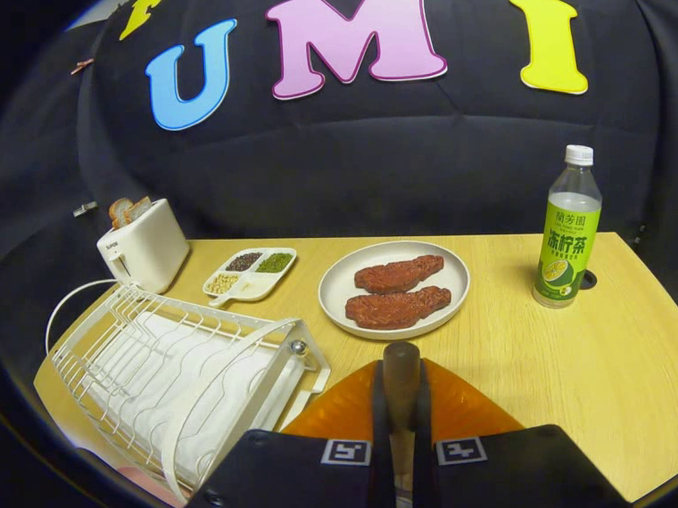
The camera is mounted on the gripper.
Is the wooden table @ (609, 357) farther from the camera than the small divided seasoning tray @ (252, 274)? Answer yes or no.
No.
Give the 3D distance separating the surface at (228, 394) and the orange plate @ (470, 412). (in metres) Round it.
Around 0.27 metres.
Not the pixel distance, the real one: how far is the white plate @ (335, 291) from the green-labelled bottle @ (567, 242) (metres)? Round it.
Around 0.29 metres.
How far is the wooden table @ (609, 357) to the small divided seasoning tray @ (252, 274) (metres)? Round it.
Around 0.52 metres.
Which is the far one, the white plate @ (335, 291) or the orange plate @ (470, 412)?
The white plate.
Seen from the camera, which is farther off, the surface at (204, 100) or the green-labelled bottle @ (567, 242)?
The surface at (204, 100).
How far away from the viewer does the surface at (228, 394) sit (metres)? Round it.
Around 0.27 metres.
